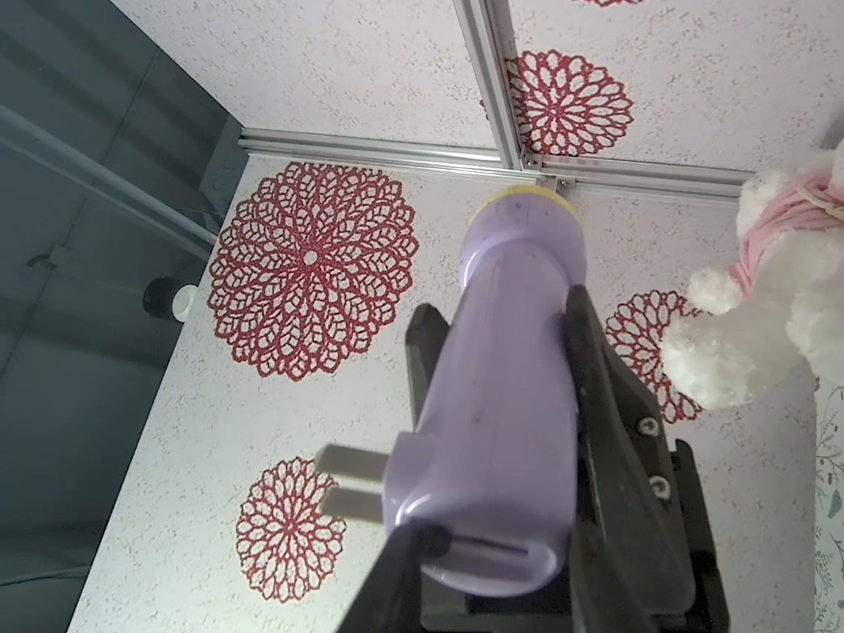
Input: For alignment with the flashlight @ (506, 377), how much vertical motion in the tool frame does the gripper need? Answer in centimeters. Return JSON. Count down as positive.
Output: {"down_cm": -2.0}
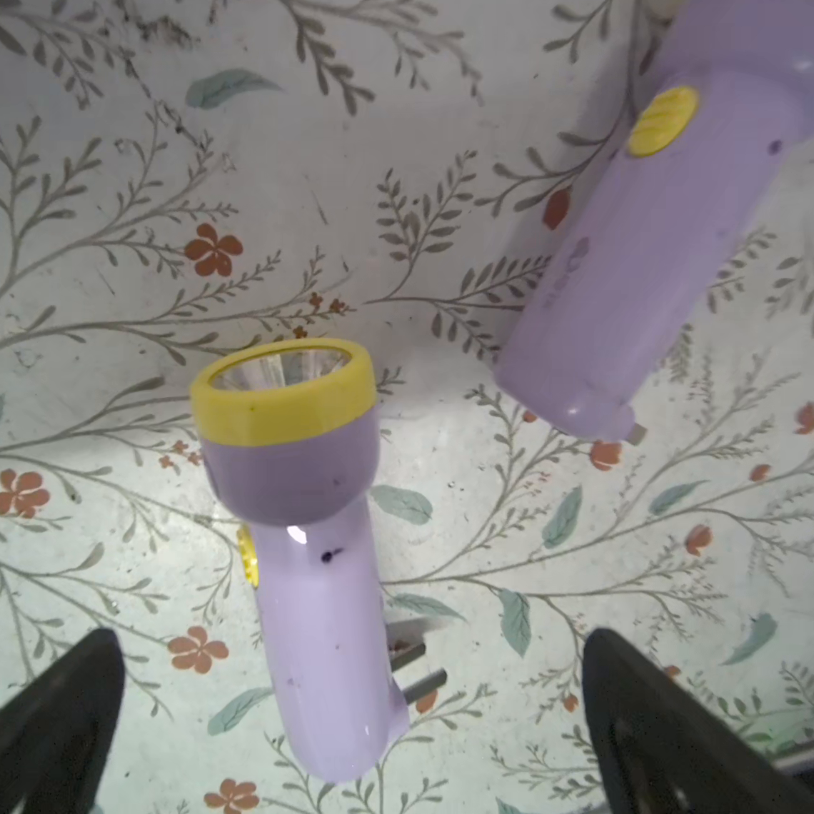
Input: For alignment with the plug @ (424, 687), how much vertical motion in the tool frame does the gripper need? Answer in centimeters. Return JSON. Positive means down.
Output: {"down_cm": 8.4}
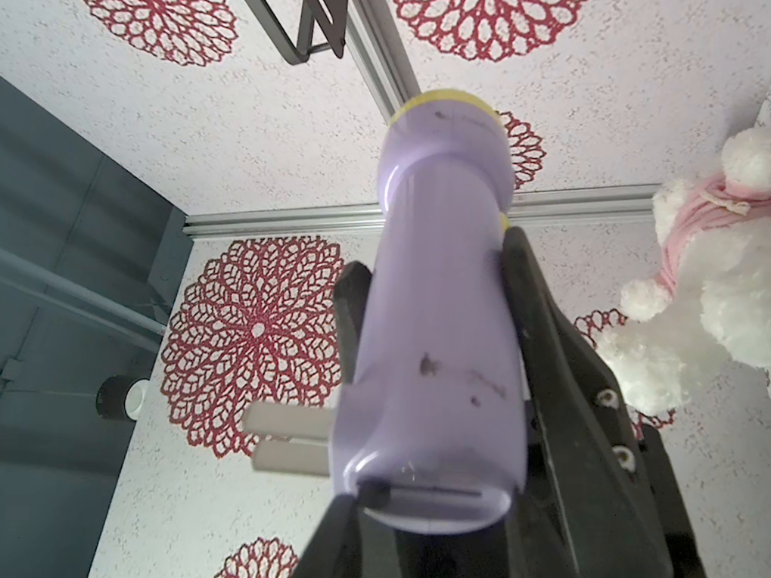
Input: For alignment with the plug @ (431, 491), how much vertical motion in the tool frame does the gripper need? Answer in centimeters. Return JSON. Use signs: + is down.
Output: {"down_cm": -1.3}
